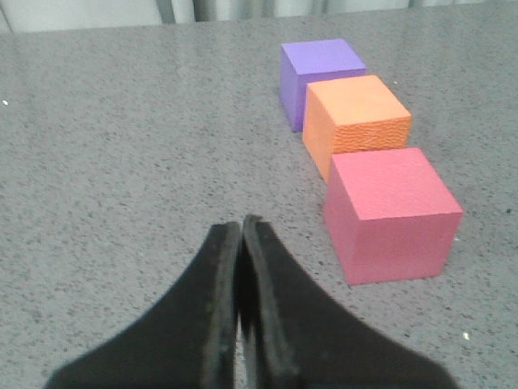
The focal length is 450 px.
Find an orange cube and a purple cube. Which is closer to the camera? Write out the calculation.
Orange cube: pixel (354, 113), depth ≈ 33.1 cm
Purple cube: pixel (309, 62), depth ≈ 39.9 cm
Depths: 33.1 < 39.9
Closer to the camera: orange cube
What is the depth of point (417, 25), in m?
0.598
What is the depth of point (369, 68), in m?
0.509
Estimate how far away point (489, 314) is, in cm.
26.6
